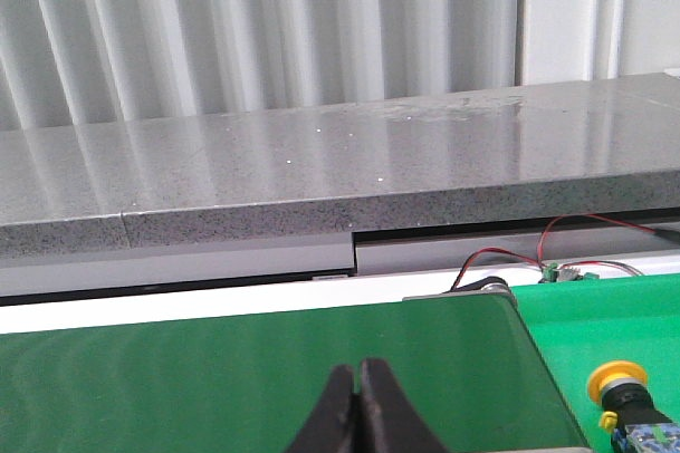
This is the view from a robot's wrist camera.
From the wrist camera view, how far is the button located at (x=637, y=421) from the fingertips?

0.268 metres.

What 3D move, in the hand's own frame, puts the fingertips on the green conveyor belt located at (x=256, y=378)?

0.062 metres to the left / 0.113 metres down / 0.182 metres forward.

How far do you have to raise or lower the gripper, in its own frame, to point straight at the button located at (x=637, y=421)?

0.132 metres down.

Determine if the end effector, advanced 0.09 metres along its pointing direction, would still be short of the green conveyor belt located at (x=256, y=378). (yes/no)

Yes.

